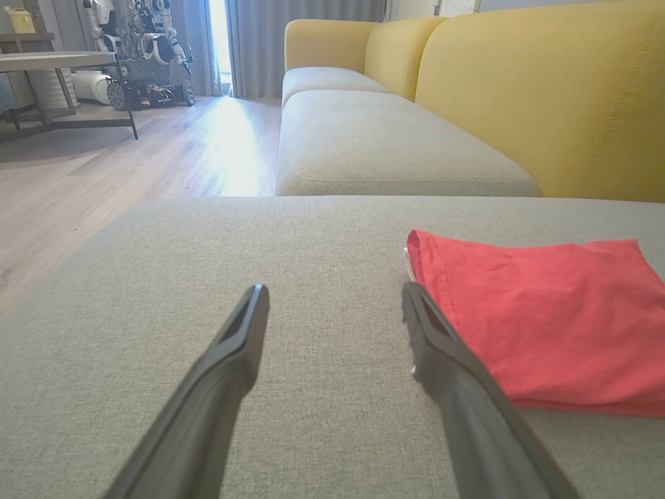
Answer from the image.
[request] Guess how far the spot at pixel (152, 93) is from the lens. Measure in cm.
[reply] Somewhere near 293.5 cm.
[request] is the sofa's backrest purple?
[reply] no, it's yellow
[request] Estimate the camera's range to the point at (568, 319). Measure in cm.
[reply] It's 21.8 cm away.
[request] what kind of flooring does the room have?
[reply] it has a light wood-look floor.
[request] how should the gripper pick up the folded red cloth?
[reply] pinch it gently by a folded edge and lift slowly so it doesn't come unfolded.
